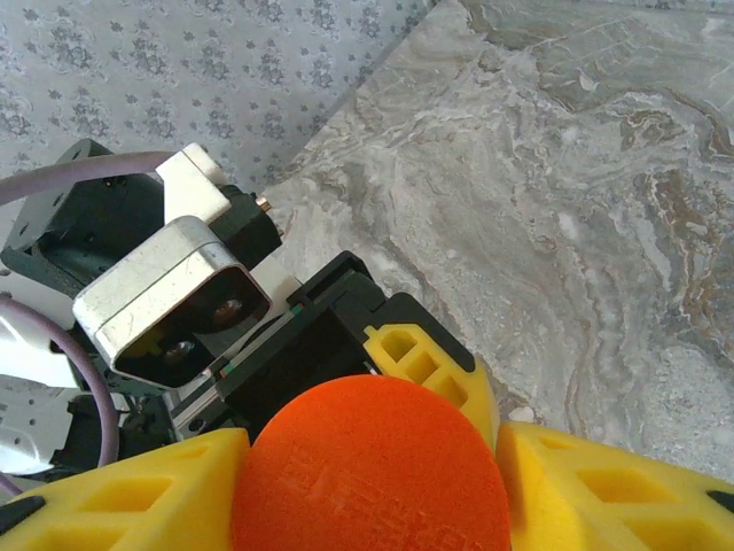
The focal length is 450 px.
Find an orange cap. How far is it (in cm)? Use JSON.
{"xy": [371, 464], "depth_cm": 7.8}
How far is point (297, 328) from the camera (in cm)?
17.0
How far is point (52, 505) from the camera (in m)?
0.062
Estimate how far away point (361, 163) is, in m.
0.615
